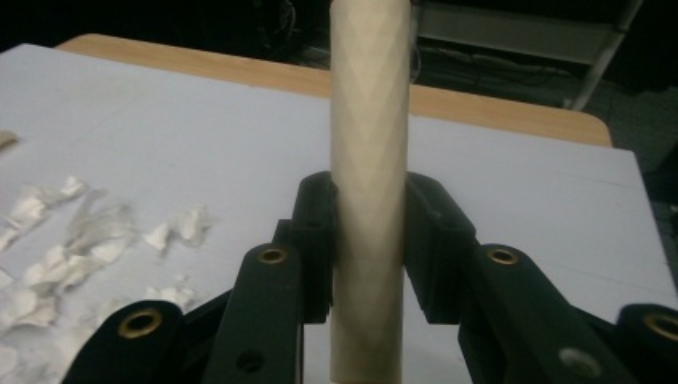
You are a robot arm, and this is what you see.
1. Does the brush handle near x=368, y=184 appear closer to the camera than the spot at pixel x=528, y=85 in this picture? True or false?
true
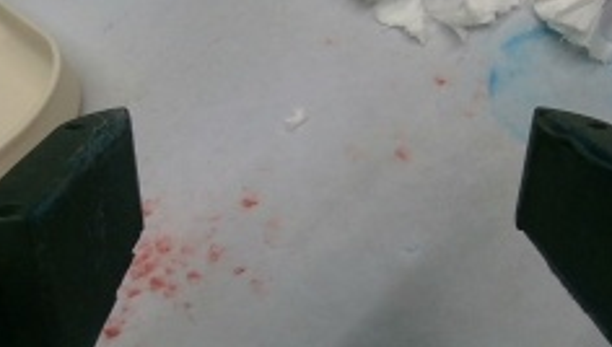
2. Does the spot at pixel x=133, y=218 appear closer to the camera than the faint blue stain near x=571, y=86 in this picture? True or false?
true
